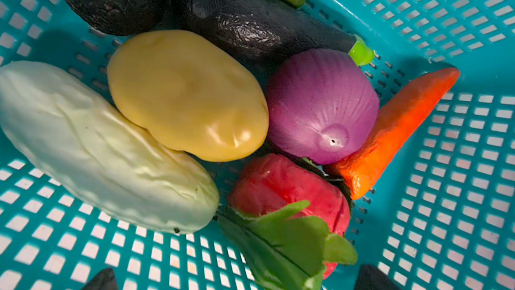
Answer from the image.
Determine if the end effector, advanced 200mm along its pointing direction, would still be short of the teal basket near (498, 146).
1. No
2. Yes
1.
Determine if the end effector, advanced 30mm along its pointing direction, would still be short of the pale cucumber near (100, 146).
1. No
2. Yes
2.
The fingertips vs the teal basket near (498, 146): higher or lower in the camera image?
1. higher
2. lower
2.
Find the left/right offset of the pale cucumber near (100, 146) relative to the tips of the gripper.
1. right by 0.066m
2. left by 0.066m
2.
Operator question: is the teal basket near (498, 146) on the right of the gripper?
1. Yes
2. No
1.
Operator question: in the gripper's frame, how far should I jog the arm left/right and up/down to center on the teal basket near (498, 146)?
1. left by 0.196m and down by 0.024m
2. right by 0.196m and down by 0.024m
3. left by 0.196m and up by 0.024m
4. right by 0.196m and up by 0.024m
2.
